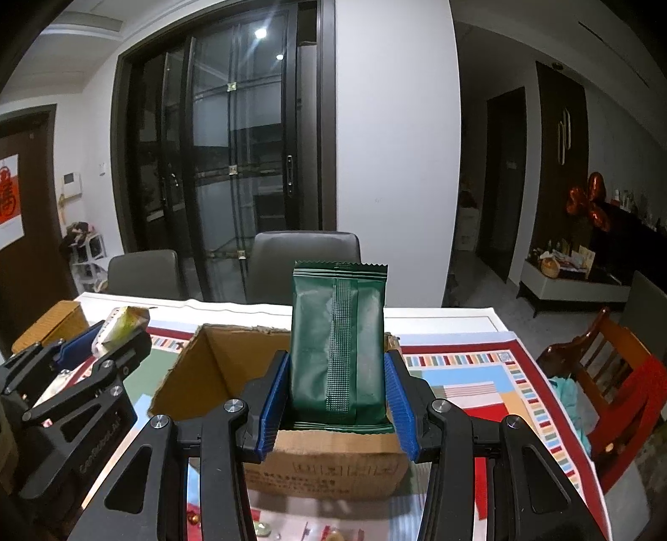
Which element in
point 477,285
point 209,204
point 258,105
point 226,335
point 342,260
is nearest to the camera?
point 226,335

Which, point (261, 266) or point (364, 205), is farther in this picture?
point (364, 205)

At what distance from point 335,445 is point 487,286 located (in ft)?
8.43

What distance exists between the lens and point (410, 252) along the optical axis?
4.126ft

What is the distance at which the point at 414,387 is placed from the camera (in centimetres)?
8.2

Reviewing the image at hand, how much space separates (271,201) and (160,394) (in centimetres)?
128.3

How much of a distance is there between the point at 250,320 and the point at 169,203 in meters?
1.38

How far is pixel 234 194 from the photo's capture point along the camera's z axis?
1.35 m

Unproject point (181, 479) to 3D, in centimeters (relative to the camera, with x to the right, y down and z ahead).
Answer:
(-4.5, 6.0, 4.7)

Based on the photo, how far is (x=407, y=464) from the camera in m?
0.15

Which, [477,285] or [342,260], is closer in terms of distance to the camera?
[342,260]

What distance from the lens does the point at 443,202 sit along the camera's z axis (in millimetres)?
1139

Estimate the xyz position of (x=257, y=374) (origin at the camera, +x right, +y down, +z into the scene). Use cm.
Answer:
(-9.9, 13.3, 30.8)

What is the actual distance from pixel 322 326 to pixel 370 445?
0.349ft

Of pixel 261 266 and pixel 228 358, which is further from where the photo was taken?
pixel 261 266

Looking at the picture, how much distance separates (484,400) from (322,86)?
50.49 inches

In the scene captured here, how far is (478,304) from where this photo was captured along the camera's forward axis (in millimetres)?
1937

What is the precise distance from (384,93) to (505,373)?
115.8 cm

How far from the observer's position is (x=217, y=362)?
30.4cm

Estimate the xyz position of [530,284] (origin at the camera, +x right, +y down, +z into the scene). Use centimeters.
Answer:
(169.7, 9.5, 177.2)

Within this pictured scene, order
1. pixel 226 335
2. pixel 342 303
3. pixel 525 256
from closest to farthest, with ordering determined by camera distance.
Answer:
pixel 342 303 < pixel 226 335 < pixel 525 256

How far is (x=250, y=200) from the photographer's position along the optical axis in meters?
1.36

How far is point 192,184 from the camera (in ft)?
4.39
